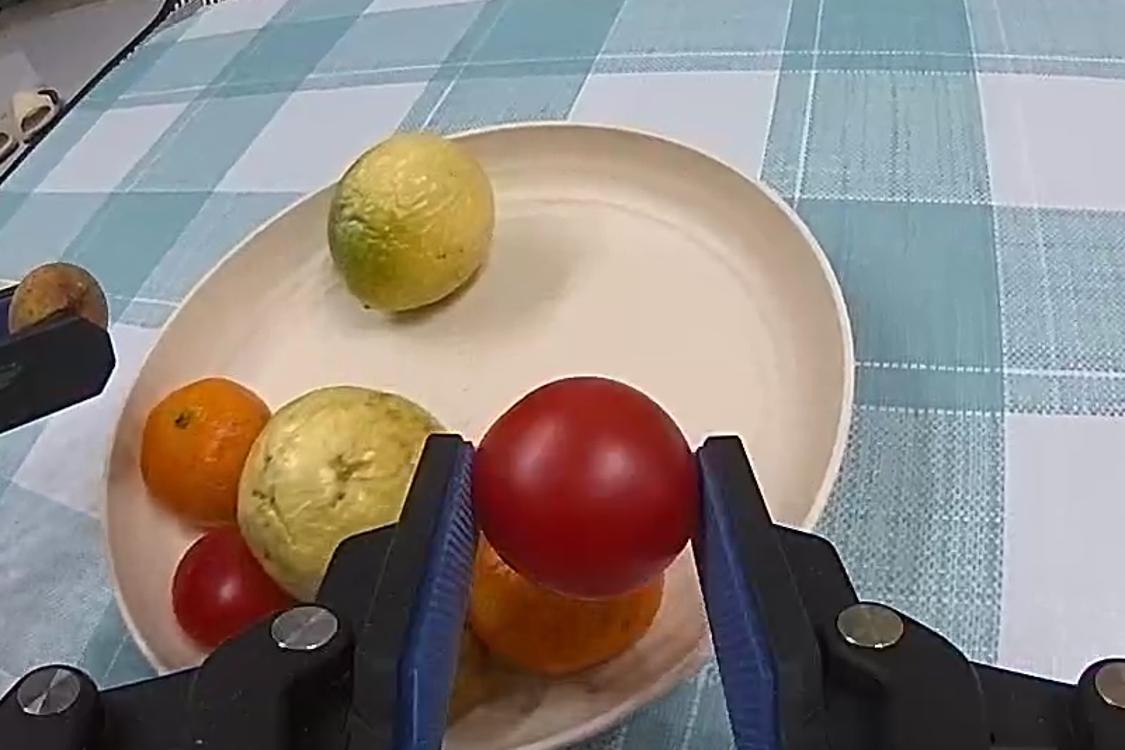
**Question:** If a crop mistakenly cut the paler guava @ column 330, row 478 out of the photo, which half was removed, right or left?
**Answer:** Left

**Question:** If the picture were mirrored horizontally, on which side of the paler guava @ column 330, row 478 would the small brown fruit @ column 56, row 295 show up, right or left?
**Answer:** Right

**Question:** To drag a selection box from the center of the red tomato @ column 586, row 488 to the center of the green-yellow guava @ column 410, row 224 in top-origin pixel coordinates, would the y displacement be positive or negative?
**Answer:** Negative

**Question:** If the red tomato @ column 586, row 488 were moved to the other side of the small tomato @ column 225, row 590, which way would it travel in the picture, left or right?
**Answer:** Left

**Question:** Seen from the reverse side of a transparent slide of this photo, which side of the small brown fruit @ column 56, row 295 is the small tomato @ column 225, row 590 on: right or left?
**Answer:** Left

**Question:** To stretch a string straight from the camera to one object, which needs the longer string, the paler guava @ column 330, row 478 or the red tomato @ column 586, row 488?
**Answer:** The paler guava

